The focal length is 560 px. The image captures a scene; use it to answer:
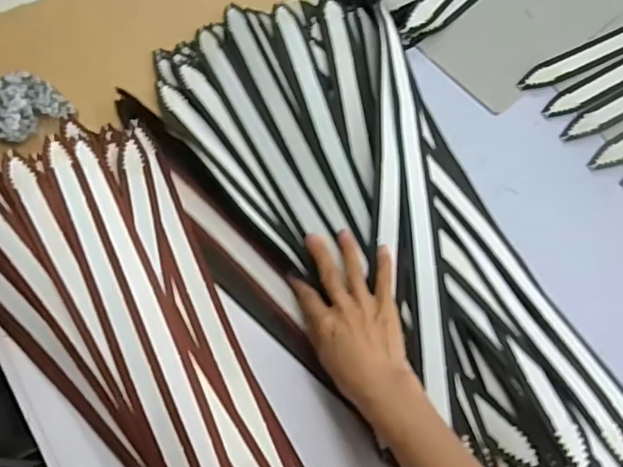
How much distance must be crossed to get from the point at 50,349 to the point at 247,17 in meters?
0.439

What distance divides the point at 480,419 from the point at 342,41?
1.469ft

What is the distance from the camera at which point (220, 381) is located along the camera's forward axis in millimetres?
521

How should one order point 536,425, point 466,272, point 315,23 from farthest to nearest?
point 315,23, point 466,272, point 536,425

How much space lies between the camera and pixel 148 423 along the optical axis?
488 millimetres

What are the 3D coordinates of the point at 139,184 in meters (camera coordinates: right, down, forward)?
(-0.187, -0.053, 0.626)

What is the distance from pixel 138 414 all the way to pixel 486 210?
413 mm

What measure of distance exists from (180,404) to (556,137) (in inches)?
20.55

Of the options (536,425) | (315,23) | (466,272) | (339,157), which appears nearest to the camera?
(536,425)

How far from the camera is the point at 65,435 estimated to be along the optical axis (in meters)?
0.522

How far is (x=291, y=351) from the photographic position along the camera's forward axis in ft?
1.818

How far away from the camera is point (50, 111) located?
66.1 centimetres

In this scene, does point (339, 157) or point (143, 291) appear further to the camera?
point (339, 157)

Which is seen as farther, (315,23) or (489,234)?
(315,23)

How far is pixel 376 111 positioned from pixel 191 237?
245 mm

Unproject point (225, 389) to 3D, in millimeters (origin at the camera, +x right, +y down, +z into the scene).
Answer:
(-79, 144, 518)

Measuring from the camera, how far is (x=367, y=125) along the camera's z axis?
0.620 metres

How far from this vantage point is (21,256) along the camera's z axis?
56.1cm

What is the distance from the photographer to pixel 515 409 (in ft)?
1.611

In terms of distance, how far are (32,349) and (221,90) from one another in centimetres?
34.3

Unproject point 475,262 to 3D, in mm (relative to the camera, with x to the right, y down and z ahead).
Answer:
(164, 29, 558)

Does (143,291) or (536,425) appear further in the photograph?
(143,291)

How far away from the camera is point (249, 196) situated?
2.034ft
